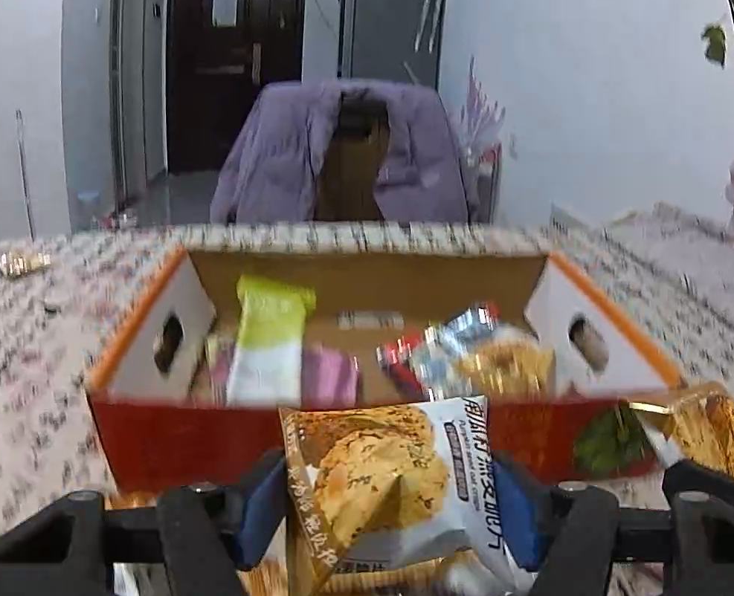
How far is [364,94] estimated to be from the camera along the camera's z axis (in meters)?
1.21

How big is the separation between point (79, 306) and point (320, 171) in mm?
826

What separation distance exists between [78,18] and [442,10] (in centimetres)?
198.0

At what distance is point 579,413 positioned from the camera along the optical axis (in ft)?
0.89

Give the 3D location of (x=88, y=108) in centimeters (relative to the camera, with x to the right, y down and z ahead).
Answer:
(-156.2, -107.0, 271.0)

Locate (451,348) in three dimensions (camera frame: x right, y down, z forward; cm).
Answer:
(5.4, 3.2, 35.8)

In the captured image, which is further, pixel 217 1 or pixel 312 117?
pixel 217 1

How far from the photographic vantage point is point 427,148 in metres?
1.27

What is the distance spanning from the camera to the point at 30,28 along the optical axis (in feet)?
6.96

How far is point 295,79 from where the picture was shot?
176.01 inches

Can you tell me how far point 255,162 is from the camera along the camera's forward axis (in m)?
1.23

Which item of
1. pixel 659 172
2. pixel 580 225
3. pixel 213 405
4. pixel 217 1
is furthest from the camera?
pixel 217 1

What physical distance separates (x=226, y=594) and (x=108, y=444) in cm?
23.2

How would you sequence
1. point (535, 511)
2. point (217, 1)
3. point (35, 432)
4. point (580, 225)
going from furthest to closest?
point (217, 1)
point (580, 225)
point (35, 432)
point (535, 511)

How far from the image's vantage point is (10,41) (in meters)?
2.12

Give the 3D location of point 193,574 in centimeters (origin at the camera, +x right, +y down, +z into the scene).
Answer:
(-2.5, 3.8, 6.8)

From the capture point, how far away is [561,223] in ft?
5.28

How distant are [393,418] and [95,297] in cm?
47.3

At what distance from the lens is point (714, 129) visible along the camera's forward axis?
926 mm

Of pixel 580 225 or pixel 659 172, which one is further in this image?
pixel 580 225

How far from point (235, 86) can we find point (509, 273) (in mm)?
4476

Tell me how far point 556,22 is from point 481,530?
1812mm

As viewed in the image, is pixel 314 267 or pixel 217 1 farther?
pixel 217 1
